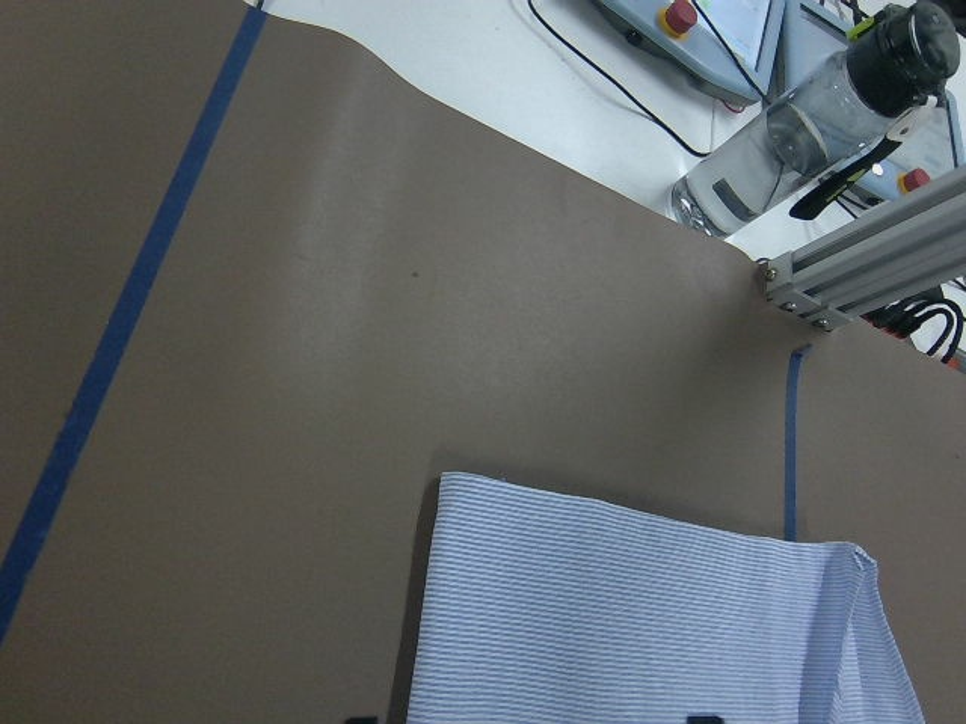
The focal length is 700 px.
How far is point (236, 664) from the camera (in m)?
0.284
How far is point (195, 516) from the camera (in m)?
0.294
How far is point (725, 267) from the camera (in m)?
0.490
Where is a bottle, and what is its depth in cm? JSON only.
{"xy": [900, 61], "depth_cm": 46.1}
